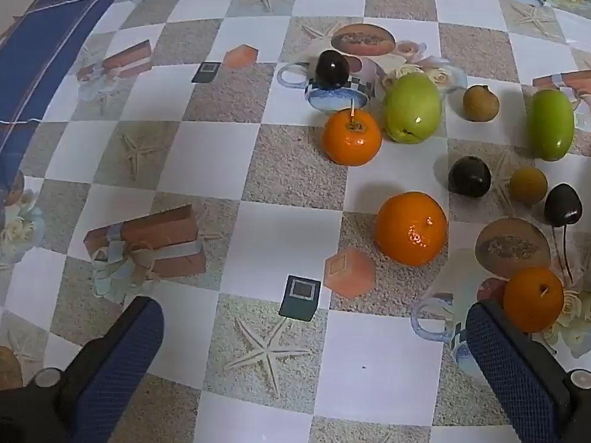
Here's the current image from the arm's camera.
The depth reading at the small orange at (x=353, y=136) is 21.3cm.
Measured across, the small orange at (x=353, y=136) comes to 3.6cm.
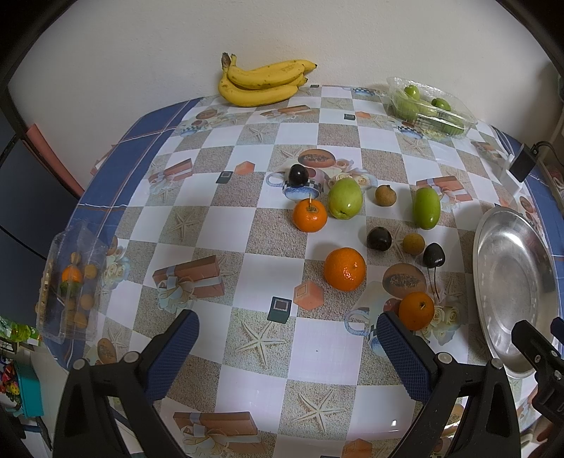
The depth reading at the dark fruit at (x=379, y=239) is 20.4cm.
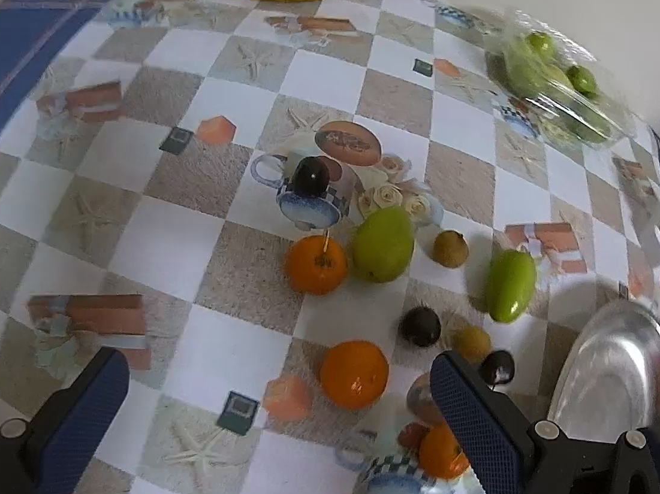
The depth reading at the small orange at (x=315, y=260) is 20.9cm.
